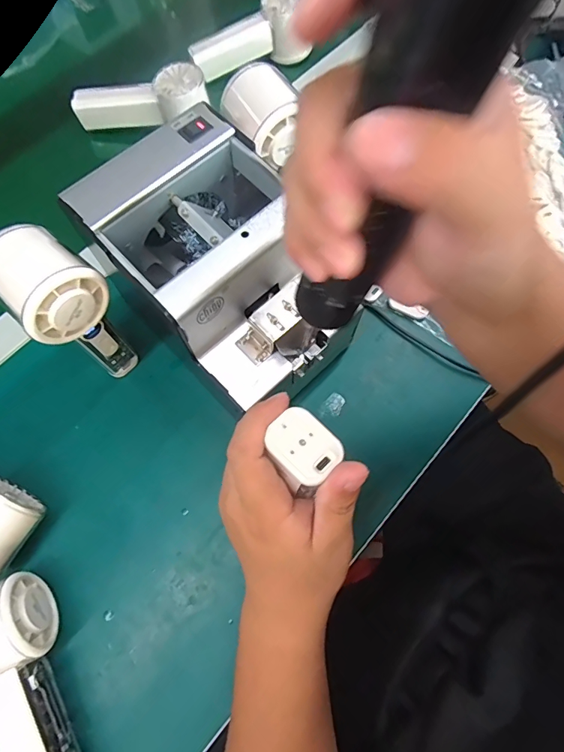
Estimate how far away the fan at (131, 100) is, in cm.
46.6
